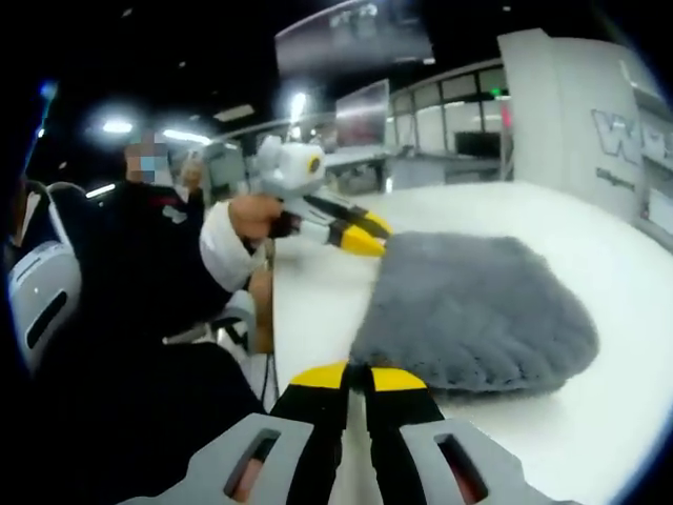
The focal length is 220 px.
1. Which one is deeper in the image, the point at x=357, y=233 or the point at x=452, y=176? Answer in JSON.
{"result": "point at x=452, y=176"}
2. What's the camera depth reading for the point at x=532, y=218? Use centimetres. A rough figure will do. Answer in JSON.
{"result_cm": 41}
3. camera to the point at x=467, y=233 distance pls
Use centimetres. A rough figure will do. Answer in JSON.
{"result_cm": 37}
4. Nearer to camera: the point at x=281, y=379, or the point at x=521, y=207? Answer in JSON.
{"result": "point at x=281, y=379"}
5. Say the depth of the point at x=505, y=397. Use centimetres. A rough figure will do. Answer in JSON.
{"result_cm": 11}
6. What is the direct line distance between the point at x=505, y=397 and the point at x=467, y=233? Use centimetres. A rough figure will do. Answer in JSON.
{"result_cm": 32}
